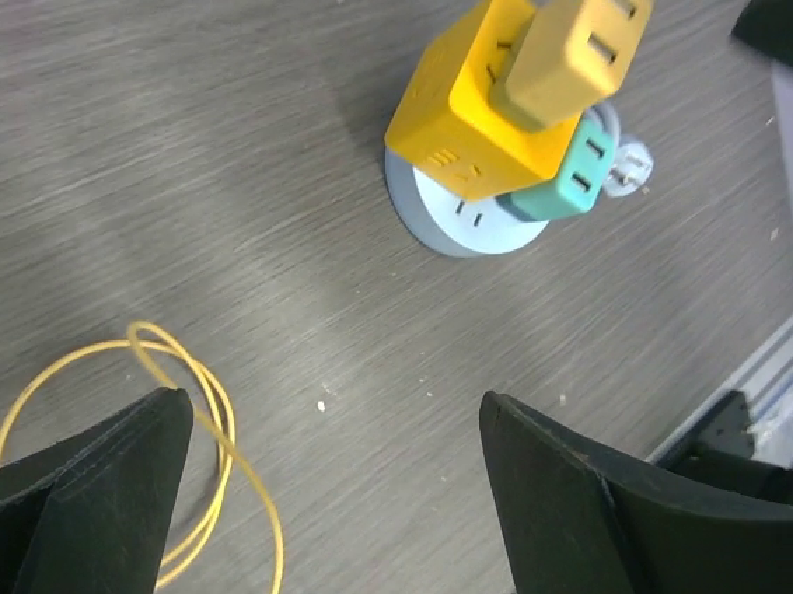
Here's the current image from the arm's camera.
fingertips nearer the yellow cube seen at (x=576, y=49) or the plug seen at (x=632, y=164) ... the yellow cube
